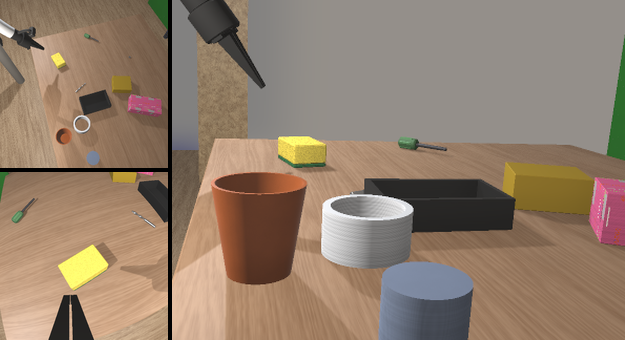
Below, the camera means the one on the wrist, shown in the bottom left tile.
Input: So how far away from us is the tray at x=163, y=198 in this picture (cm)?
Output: About 38.3 cm.
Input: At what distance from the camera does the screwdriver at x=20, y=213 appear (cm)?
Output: Around 37.3 cm.
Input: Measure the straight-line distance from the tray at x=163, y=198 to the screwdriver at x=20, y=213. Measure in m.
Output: Estimated: 0.530 m.
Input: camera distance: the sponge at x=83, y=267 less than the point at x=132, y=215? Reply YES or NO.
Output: YES
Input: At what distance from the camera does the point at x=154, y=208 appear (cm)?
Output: Roughly 36.2 cm from the viewpoint.
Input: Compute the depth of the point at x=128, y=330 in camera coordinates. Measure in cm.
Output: Roughly 87.3 cm.
